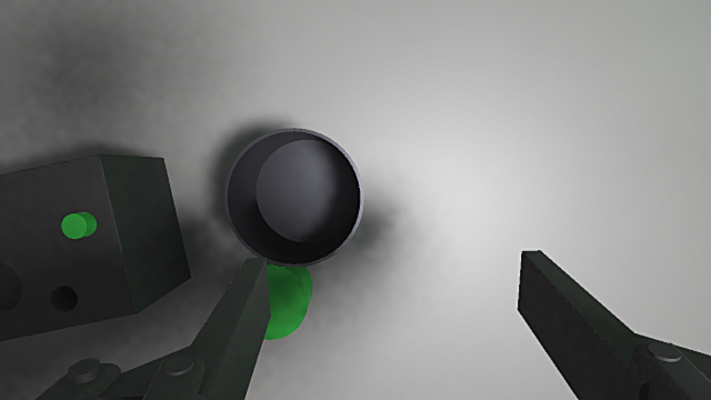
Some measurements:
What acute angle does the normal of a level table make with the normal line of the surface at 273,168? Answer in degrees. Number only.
0
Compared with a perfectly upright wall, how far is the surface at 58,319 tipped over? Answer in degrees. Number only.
90
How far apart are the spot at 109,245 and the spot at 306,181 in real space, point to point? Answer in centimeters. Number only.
10.0
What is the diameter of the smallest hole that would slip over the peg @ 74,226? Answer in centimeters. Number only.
1.0
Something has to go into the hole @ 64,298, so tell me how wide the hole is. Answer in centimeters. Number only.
1.1
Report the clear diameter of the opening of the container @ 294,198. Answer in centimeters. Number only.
5.5
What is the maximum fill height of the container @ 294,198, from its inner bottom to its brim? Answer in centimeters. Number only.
5.8
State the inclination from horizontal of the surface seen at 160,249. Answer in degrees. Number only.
90
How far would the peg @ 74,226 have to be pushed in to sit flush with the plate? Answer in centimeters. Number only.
0.7
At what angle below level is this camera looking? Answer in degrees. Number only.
86
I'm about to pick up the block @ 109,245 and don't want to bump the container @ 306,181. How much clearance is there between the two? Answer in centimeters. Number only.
4.3
